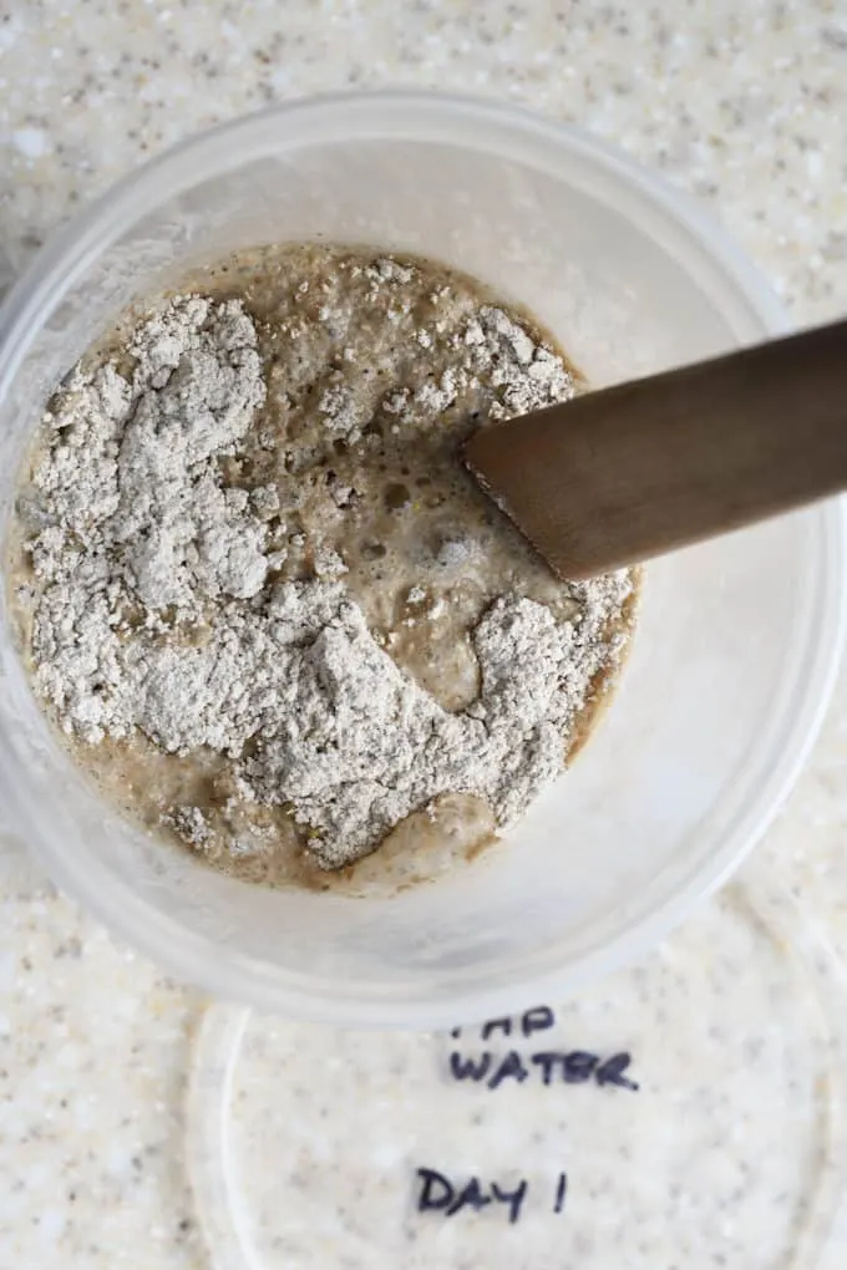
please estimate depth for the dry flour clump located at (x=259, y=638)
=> Somewhere near 10.5in.
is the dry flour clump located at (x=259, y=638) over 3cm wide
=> Yep.
